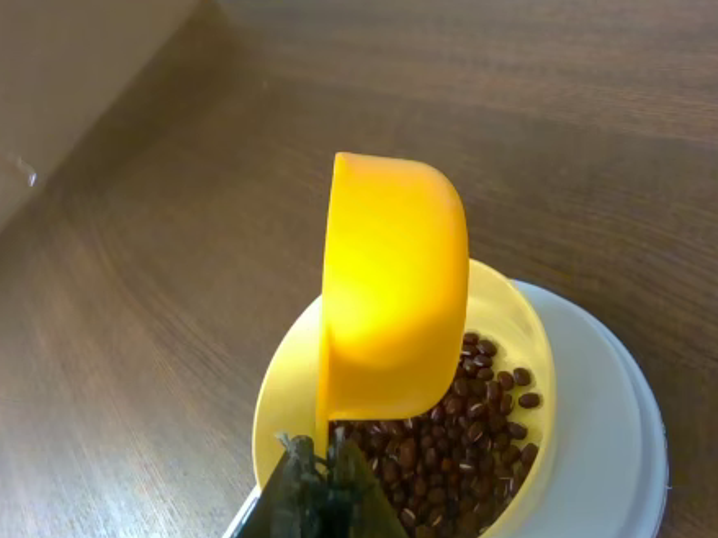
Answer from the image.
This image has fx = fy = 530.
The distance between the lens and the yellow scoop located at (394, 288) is 10.4 centimeters.
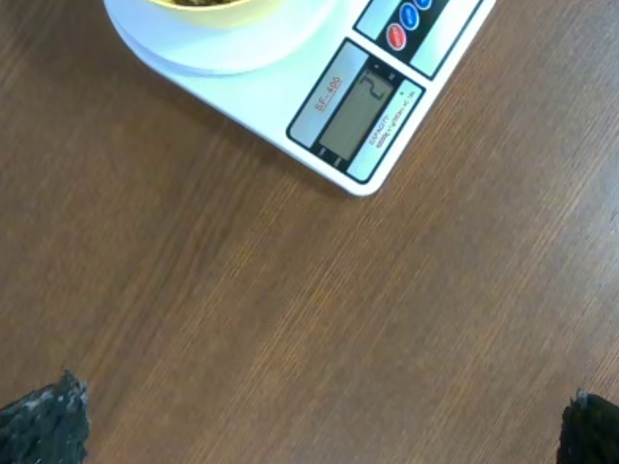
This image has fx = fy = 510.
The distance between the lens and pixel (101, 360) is 31.2 centimeters.
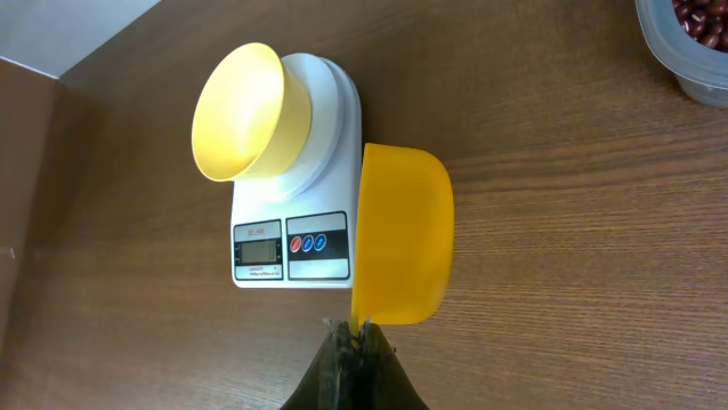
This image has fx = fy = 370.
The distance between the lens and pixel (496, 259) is 25.3 centimeters.
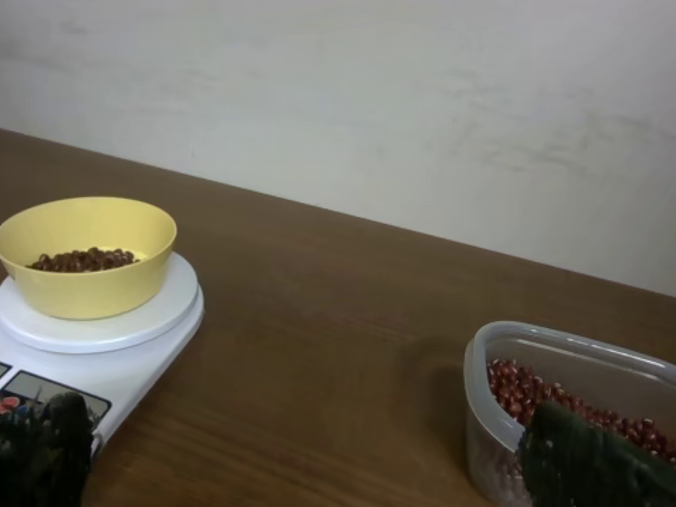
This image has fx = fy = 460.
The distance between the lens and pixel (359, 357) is 38.3 centimeters.
